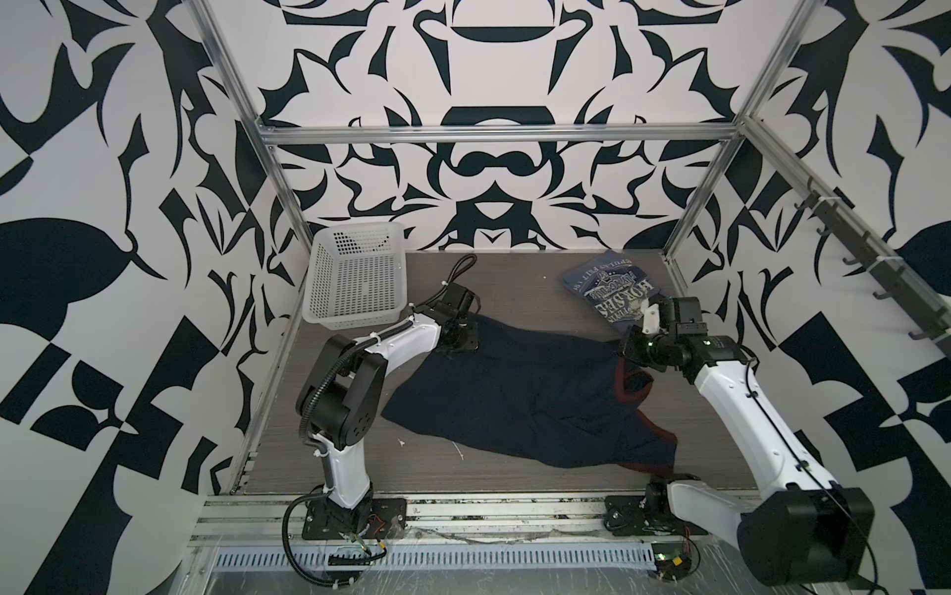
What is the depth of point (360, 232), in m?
1.172
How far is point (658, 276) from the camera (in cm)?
122.2
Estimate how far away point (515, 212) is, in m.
1.165
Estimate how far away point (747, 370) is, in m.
0.525
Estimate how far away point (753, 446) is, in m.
0.461
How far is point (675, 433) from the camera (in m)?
0.859
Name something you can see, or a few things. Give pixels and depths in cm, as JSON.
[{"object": "white plastic laundry basket", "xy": [356, 272], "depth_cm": 117.0}, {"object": "blue-grey tank top", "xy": [613, 283], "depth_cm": 110.2}]
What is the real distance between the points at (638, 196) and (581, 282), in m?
0.316
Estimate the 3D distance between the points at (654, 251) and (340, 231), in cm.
103.0
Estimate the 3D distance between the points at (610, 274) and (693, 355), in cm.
57.8
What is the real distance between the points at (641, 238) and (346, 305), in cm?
95.7
